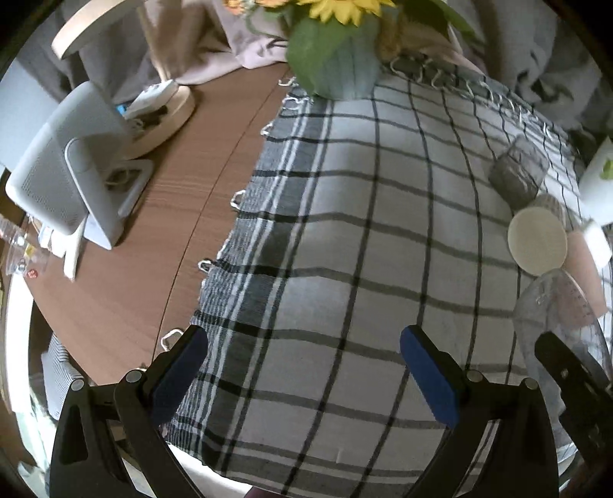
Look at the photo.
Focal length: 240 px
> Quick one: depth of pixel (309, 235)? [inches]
8.3
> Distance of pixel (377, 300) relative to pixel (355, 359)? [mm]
52
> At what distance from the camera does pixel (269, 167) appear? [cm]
24.5
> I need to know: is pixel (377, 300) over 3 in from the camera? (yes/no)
yes
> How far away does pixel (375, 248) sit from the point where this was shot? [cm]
20.3
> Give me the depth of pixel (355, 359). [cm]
17.4
